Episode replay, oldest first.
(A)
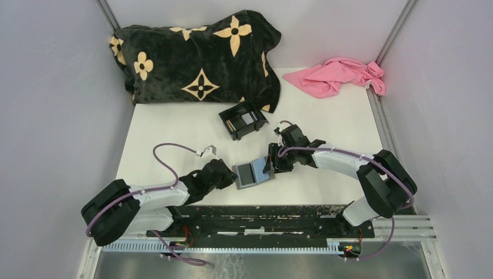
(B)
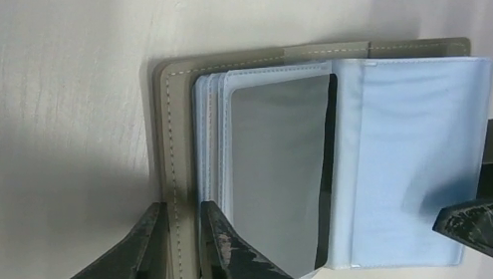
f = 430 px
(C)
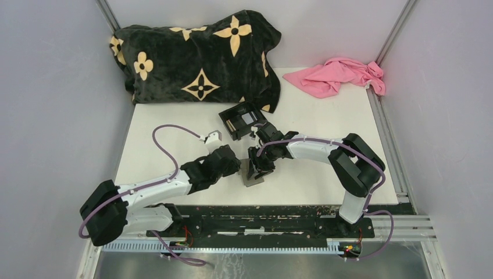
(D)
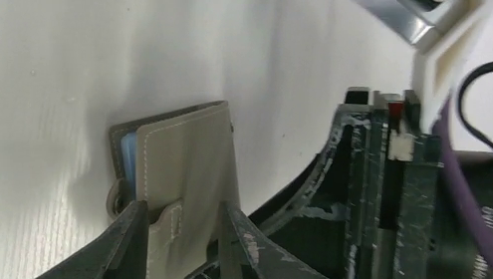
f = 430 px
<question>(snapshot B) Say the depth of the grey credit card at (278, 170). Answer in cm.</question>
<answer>~17.3 centimetres</answer>
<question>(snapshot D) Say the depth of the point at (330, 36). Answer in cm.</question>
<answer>~31.8 centimetres</answer>
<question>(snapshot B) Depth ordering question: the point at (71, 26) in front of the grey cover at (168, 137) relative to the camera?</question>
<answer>Yes</answer>
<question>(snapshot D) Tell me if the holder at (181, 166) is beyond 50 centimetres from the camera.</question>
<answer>No</answer>
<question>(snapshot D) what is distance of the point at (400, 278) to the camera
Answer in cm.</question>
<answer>~15.9 centimetres</answer>
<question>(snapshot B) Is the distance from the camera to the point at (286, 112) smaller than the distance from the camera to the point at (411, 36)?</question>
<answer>Yes</answer>
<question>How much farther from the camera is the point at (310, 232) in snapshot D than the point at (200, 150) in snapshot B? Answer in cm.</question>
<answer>2.7 centimetres</answer>
